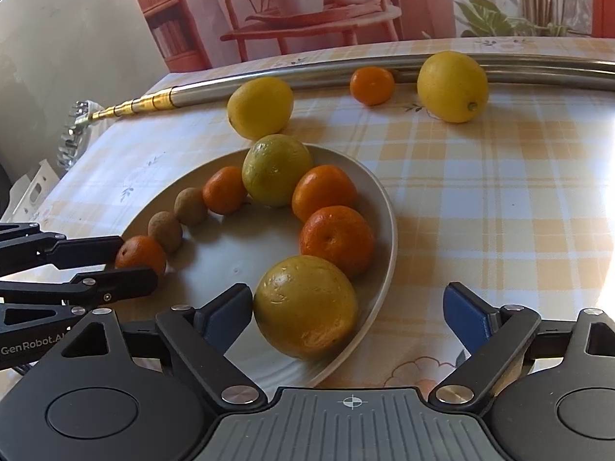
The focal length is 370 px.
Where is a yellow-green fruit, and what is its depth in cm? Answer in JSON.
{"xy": [305, 306], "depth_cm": 13.9}
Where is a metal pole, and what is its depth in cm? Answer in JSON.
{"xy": [584, 67], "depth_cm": 26.1}
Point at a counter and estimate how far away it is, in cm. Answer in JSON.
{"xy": [560, 179], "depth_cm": 21.0}
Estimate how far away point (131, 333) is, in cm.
7.6
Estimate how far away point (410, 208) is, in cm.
22.6
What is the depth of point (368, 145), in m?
0.283
